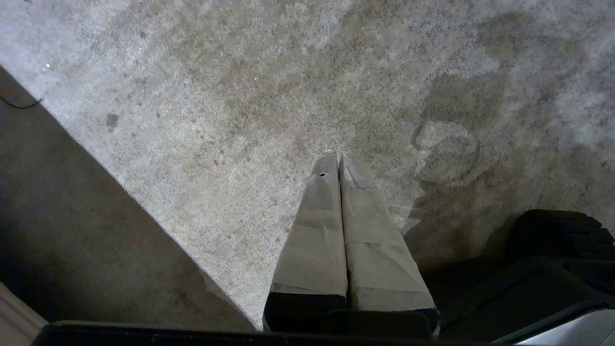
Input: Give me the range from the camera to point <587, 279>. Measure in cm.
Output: It's about 30 centimetres away.
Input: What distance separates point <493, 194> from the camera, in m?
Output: It's roughly 0.48 metres from the lens.
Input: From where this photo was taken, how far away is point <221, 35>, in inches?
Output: The camera is 17 inches from point <221, 35>.
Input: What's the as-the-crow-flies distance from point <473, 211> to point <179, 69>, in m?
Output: Estimated: 0.50 metres.
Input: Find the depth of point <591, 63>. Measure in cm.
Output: It's roughly 42 centimetres from the lens.
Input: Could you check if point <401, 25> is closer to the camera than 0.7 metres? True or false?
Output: true
